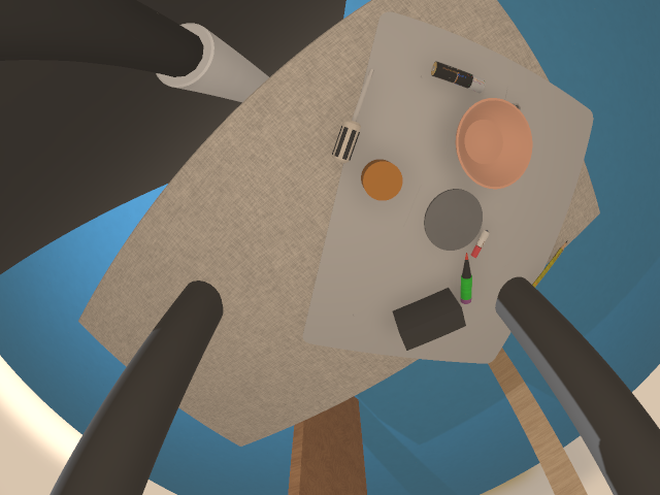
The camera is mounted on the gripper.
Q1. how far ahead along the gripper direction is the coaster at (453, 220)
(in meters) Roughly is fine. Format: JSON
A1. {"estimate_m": 0.31}

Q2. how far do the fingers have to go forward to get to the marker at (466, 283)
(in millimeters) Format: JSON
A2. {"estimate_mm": 300}

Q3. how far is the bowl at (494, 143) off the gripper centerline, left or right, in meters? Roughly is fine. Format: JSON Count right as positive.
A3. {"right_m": 0.22}

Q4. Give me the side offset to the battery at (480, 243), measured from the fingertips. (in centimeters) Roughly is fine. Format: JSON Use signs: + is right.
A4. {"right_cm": 21}

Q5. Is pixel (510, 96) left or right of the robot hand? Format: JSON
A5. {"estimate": "right"}

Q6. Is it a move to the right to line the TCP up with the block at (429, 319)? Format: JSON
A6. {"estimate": true}

